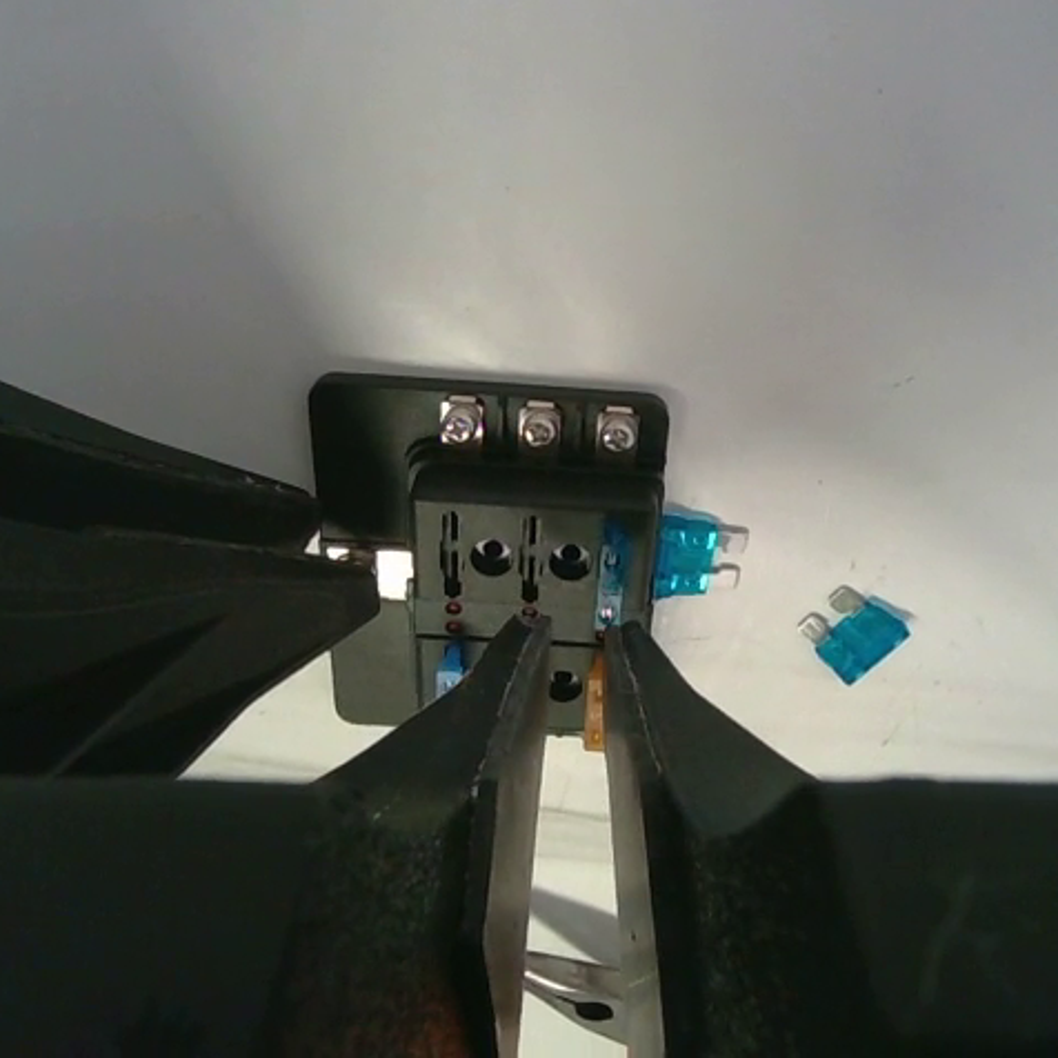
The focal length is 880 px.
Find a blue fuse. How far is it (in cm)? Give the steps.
Pixel: (854, 645)
Endpoints: (821, 659), (880, 605)
Apparent span = sqrt((880 - 821)^2 + (659 - 605)^2) = 80 px
Actual span ≈ 1.8 cm
Distance from the camera = focal length * actual span / apparent span = 880 * 1.8 / 80 = 19.8 cm
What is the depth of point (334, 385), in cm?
16.8
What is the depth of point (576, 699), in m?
0.18
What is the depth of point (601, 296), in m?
0.16
